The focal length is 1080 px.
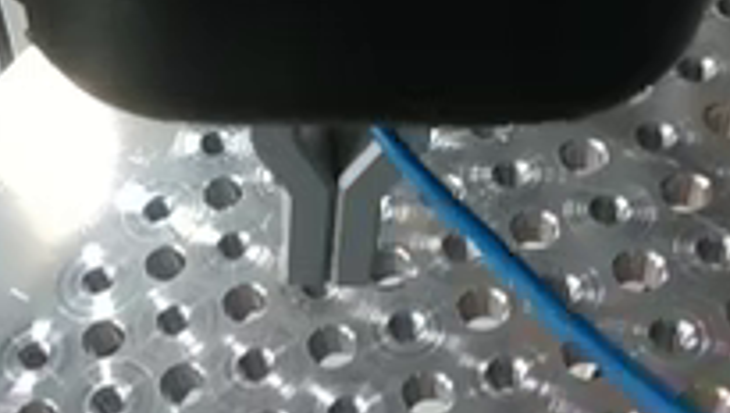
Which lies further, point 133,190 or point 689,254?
point 133,190

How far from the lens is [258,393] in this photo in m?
0.195

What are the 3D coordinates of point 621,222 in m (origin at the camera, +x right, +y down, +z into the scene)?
(0.047, 0.003, 0.208)

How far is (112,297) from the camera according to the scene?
211mm

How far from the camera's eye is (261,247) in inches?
8.45

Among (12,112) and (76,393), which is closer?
(76,393)

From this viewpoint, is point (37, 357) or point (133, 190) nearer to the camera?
point (37, 357)

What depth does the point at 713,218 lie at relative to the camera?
20.6 cm

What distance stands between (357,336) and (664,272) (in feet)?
0.183

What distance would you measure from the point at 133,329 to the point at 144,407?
17mm

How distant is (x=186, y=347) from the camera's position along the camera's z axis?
203 mm

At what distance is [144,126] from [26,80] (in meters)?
0.037

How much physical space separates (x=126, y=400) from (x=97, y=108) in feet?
0.253

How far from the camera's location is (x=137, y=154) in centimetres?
23.4

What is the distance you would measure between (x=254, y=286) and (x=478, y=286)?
4.3 centimetres

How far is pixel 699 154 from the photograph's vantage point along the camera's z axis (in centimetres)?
21.6

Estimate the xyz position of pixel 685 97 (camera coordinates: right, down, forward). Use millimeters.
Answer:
(63, -22, 224)

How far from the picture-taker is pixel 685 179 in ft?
0.697

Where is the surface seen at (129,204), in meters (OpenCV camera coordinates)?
(-0.050, 0.000, 0.225)

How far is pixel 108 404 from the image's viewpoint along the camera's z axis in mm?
197

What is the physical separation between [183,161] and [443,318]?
69 mm
